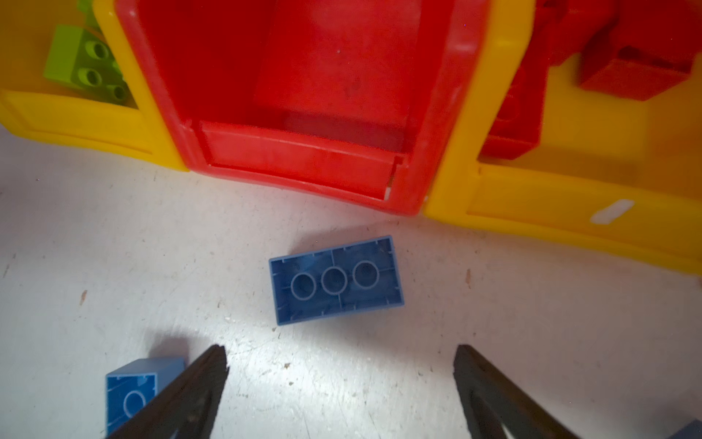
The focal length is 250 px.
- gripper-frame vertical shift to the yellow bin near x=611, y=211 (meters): up 0.048
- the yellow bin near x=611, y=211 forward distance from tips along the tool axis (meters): 0.020
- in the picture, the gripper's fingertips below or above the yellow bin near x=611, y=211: below
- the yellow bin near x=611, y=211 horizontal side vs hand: right
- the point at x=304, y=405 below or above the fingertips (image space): below
